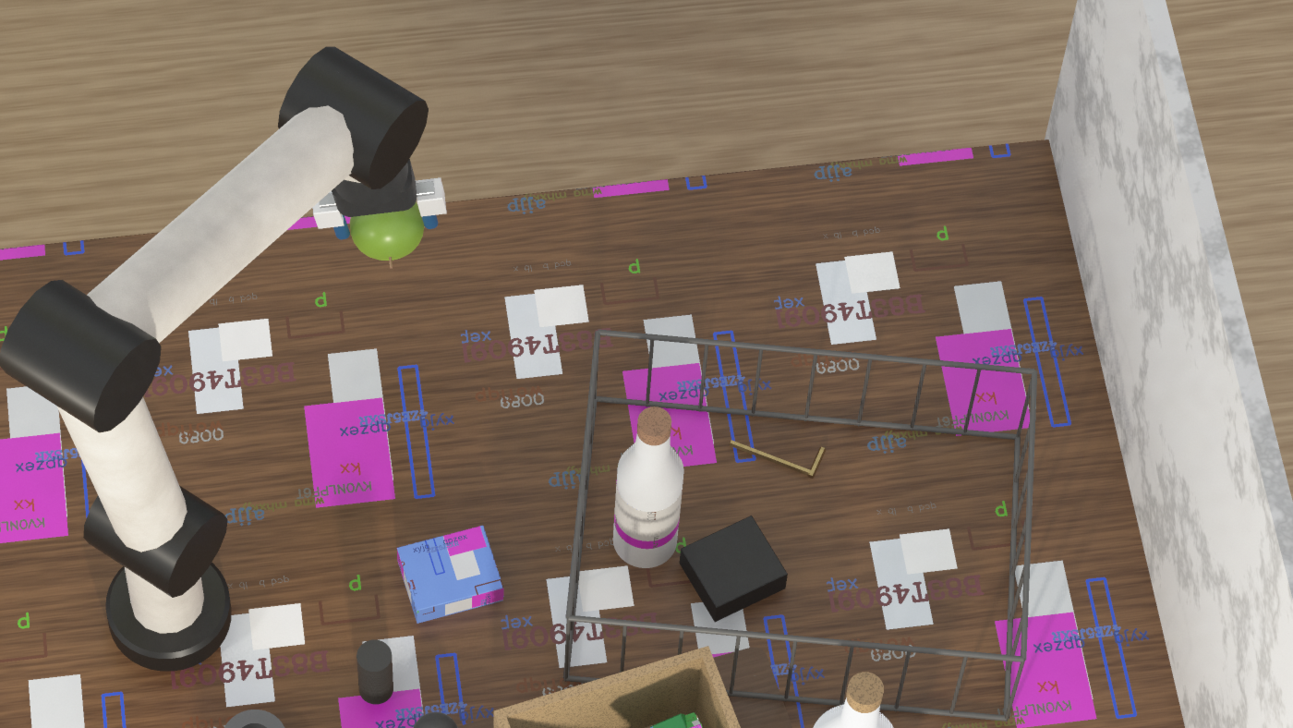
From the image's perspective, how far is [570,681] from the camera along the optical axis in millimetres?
3522

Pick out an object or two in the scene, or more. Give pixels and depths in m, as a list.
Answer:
- hex key (783,462): 3.637 m
- box (450,574): 3.543 m

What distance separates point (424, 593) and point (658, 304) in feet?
1.287

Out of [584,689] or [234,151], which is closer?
[584,689]

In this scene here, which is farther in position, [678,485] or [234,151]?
[234,151]

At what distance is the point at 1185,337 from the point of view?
11.039 feet

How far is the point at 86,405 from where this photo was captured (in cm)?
298.8

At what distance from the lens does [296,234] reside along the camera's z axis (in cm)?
374.6

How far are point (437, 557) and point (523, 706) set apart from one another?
226 mm

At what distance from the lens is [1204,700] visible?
11.282ft

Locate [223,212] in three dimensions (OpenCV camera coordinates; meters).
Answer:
(-0.340, -0.122, 3.097)

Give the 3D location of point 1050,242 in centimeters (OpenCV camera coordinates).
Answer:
(39.5, -11.9, 377.3)

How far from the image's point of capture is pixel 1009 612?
11.710ft

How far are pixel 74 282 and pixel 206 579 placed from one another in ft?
1.197

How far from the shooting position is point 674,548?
358.8 cm

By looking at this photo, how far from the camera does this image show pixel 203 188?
466.7 cm

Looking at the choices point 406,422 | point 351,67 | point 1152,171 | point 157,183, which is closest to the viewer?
point 351,67

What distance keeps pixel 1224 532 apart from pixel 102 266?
1.127 metres
